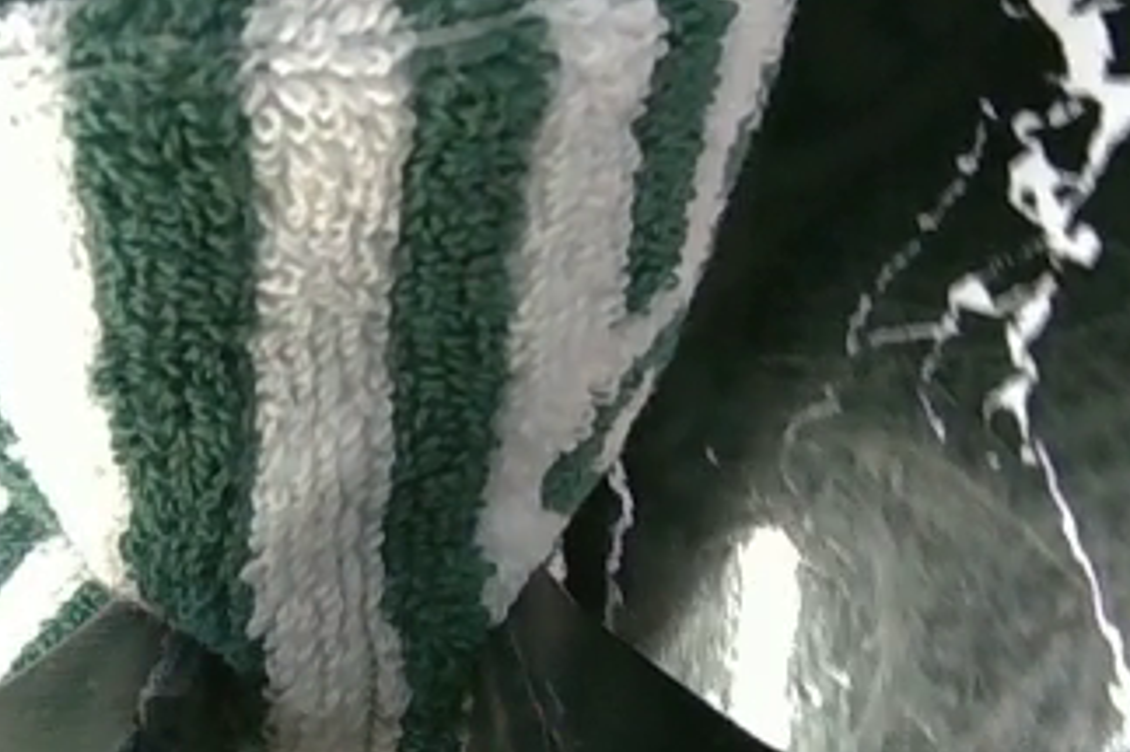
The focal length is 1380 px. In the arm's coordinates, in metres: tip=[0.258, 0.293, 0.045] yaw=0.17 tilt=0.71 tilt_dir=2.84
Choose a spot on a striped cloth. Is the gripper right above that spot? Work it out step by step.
Striped cloth: at (236, 43)
Where the gripper would land: (522, 383)
Gap right in the image: about 0.024 m (measured in the arm's xy plane; from this camera angle, the point appears left of the landing spot)
Gap up in the image: about 0.072 m
Image right, in the arm's axes = (cos(yaw), sin(yaw)) = (cos(0.17), sin(0.17)) = (0.986, 0.169)
Image up, in the arm's axes = (-sin(yaw), cos(yaw)) = (-0.169, 0.986)
Move = gap right * image right + gap up * image up = 0.024 * (0.986, 0.169) + 0.072 * (-0.169, 0.986) = (0.011, 0.075) m
New position = tip + move = (0.258, 0.293) + (0.011, 0.075) = (0.269, 0.368) m
Length of the move = sqrt(0.011^2 + 0.075^2) = 0.076 m
Lined up (within 0.02 m)? 0.076 >= 0.02, so no
